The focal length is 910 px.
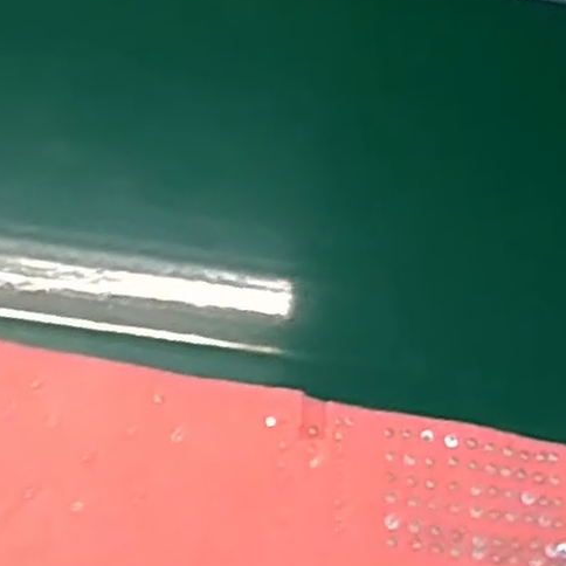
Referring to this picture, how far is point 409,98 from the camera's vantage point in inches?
34.50

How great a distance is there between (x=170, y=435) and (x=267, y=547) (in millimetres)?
64

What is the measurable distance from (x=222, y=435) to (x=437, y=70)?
1.869ft

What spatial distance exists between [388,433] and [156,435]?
0.102 metres

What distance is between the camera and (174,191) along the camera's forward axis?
0.974m

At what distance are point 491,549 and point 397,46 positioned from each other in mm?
593

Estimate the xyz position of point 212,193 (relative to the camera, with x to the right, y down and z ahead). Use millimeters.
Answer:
(-75, -95, 974)

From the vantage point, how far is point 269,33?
3.060 feet

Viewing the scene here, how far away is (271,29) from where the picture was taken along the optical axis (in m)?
0.933

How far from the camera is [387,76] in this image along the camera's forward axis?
877mm

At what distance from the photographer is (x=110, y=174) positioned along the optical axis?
3.179 feet

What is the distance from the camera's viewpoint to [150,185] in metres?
0.975

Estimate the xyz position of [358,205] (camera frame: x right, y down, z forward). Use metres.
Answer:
(0.078, -0.081, 0.950)

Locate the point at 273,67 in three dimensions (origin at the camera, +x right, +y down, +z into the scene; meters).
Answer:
(-0.010, -0.220, 0.933)

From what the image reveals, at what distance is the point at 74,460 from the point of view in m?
0.379

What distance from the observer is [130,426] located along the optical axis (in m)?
0.391

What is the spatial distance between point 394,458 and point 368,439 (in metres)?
0.014

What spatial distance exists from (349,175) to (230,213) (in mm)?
132
